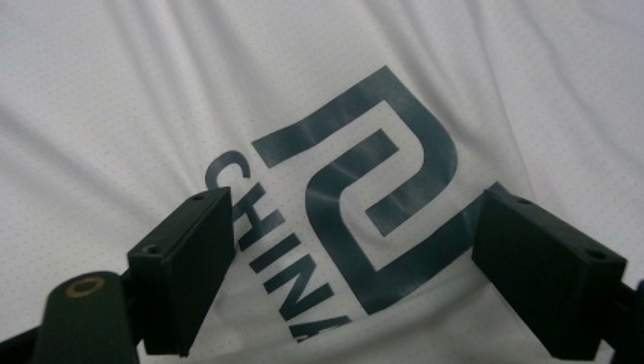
Input: Estimate the camera's range to the spot at pixel (567, 125).
A: 59mm B: 119mm C: 240mm
Output: B: 119mm
Input: Answer this for the image: the spot at pixel (550, 319) closer to the camera than the spot at pixel (404, 119)?
A: No B: Yes
Output: B: Yes
Input: How far is the spot at pixel (567, 125) to the spot at pixel (375, 150)?
A: 46mm B: 127mm C: 77mm
Output: C: 77mm
